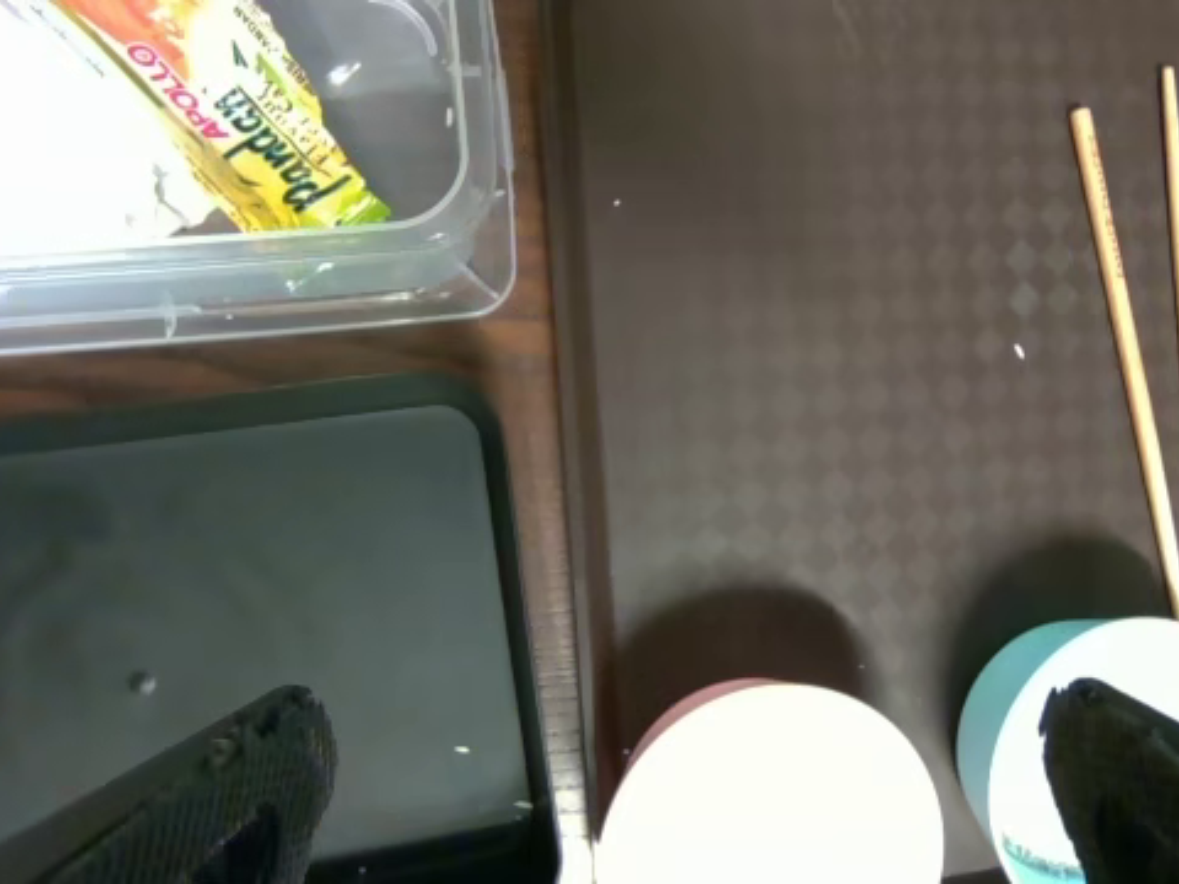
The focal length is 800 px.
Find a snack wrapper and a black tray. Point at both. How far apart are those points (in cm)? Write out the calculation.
Snack wrapper: at (197, 50), depth ≈ 24.1 cm
Black tray: at (251, 541), depth ≈ 27.8 cm
Offset across the image ≈ 15.4 cm
Depth offset = 27.8 - 24.1 = 3.7 cm
Straight-line distance = √(offset across the image² + depth offset²) = √(15.4² + 3.7²) = 15.8 cm
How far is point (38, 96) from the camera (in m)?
0.249
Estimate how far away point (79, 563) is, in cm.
26.8
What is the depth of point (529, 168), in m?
0.295
